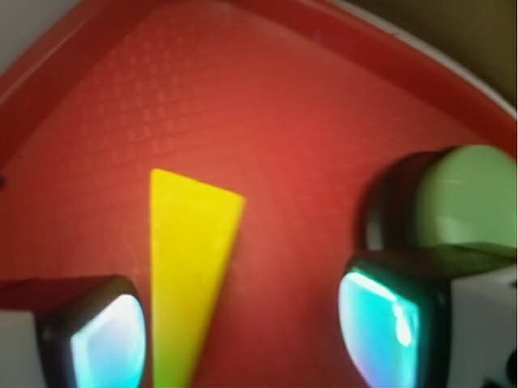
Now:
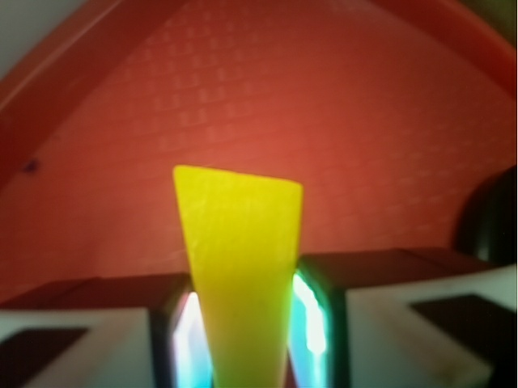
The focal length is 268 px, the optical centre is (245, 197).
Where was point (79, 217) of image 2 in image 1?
[45, 223]
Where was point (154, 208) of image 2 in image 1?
[109, 210]
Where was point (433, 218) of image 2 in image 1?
[337, 202]
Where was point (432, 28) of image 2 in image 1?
[339, 47]
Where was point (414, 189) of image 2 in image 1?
[322, 181]
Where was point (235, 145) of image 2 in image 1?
[175, 154]
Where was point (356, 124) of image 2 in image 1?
[274, 132]
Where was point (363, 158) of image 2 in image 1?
[280, 158]
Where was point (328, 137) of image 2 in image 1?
[251, 143]
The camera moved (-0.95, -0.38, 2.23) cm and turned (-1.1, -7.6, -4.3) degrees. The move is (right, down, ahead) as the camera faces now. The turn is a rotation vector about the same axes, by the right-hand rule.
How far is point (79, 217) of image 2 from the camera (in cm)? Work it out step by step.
In image 1: (45, 223)
Lens distortion: too large to triangulate
Depth by eye: about 8.2 cm
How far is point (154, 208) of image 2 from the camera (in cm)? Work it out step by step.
In image 1: (109, 210)
Lens distortion: small
Corrected for the turn = (109, 210) rotated by (1.1, 7.6, 4.3) degrees = (151, 196)
Parallax in y = 196 - 208 = -12 px
Pixels from centre = 196 - 197 = -1 px
Depth = (focal length * move down - pixels from centre * move ahead) / parallax = (268 * (-0.38) - (-1) * 2.23) / (-12) = (-101.84 - (-2.23)) / (-12) = -99.61 / (-12) = 8.3 cm
